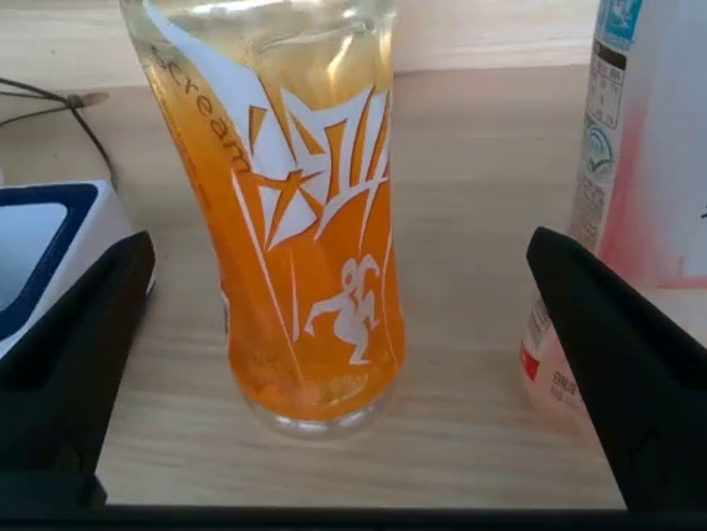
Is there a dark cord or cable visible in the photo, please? Yes, there is.
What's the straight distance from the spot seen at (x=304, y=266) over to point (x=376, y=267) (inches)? 1.0 in
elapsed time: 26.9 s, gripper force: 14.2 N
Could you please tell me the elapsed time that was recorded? 26.9 s
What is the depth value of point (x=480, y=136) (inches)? 13.7 in
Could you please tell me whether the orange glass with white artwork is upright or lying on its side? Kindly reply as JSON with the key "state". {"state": "upright"}
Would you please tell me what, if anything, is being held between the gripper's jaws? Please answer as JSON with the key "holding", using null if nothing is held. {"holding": null}
